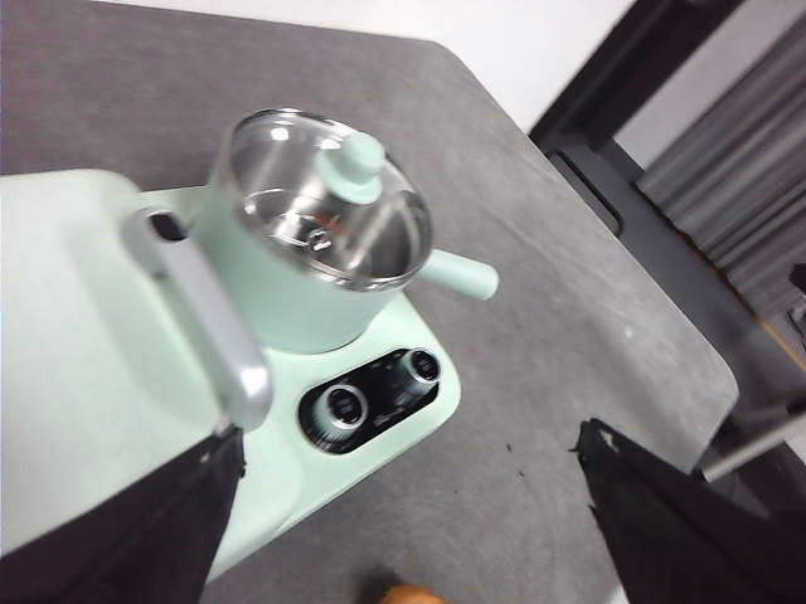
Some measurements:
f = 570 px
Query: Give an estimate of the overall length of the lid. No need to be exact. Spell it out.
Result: Fifteen centimetres
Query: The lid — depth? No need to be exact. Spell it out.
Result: Thirty-eight centimetres
